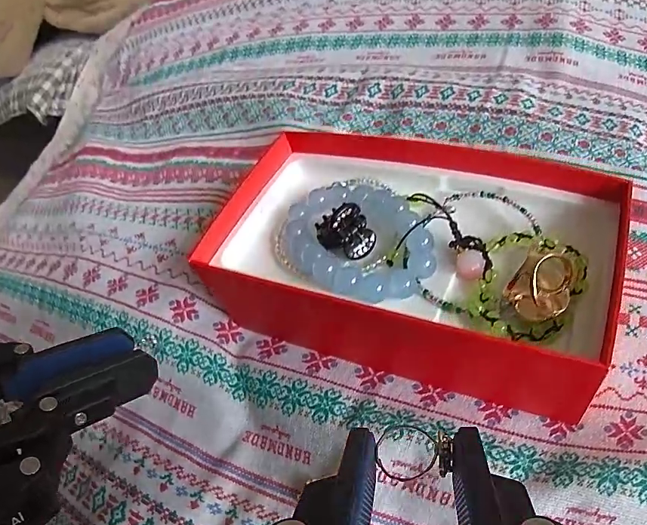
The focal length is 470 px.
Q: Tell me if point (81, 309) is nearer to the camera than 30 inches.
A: Yes
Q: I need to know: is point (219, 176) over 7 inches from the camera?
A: Yes
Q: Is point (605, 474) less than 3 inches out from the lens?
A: No
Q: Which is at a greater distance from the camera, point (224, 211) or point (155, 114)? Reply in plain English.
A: Between point (224, 211) and point (155, 114), the one lying at greater depth is point (155, 114).
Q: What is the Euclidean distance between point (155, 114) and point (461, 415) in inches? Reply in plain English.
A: distance from point (155, 114) to point (461, 415) is roughly 16 inches
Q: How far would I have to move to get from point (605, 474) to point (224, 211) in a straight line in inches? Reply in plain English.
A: The direct distance between point (605, 474) and point (224, 211) works out to 8 inches.
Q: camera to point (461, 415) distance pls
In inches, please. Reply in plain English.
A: The depth of point (461, 415) is 7 inches.
